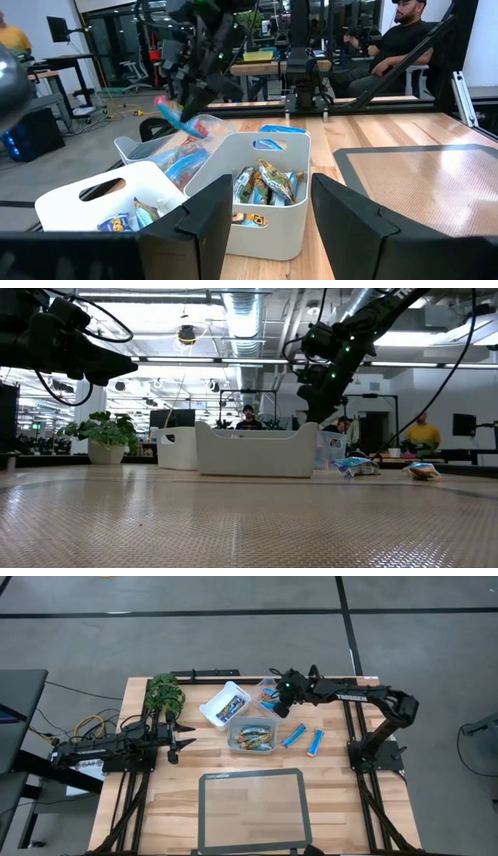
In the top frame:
Query: Project the fingertip-to-bar near [173, 116] vector onto the approach axis: how long is it? Say it as you would aloud.
Result: Fourteen inches
Query: Can you see if the bar near [173, 116] is left of the fingertips? Write 1 for yes and 0 for no.
Result: 1
